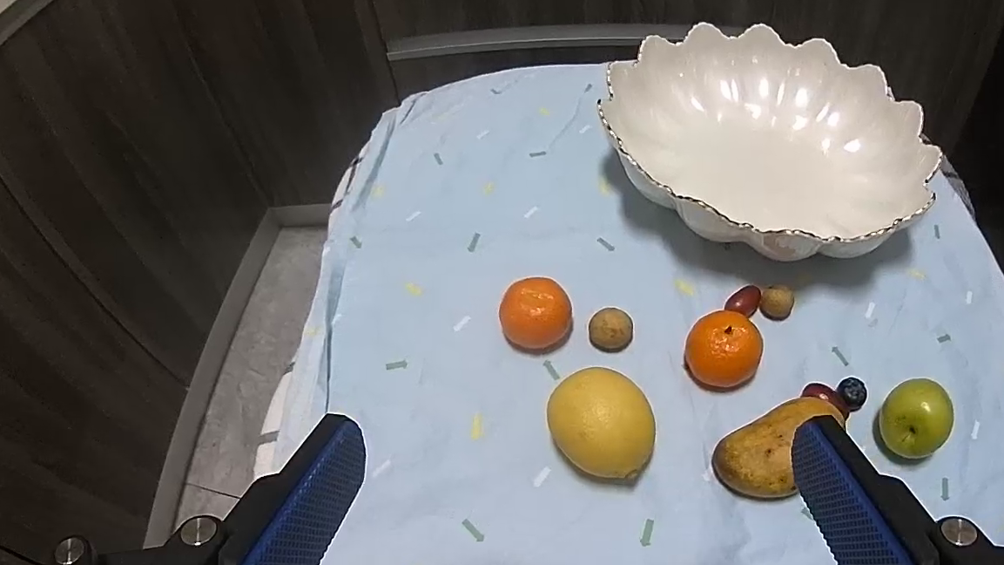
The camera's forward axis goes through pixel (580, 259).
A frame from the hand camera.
pos of the green apple relative to cam, x right, y up, z backward, in inches
Answer: 7.6, -3.3, -9.9
How many inches is the mango from the camera along each axis? The axes are x right, y up, z backward; give signed x, y, z.
Answer: 3.9, -3.8, -10.2
Report the vector from the camera to the lemon as three numbers in inches, with axes x right, y up, z backward.
Answer: 0.4, -3.0, -10.1
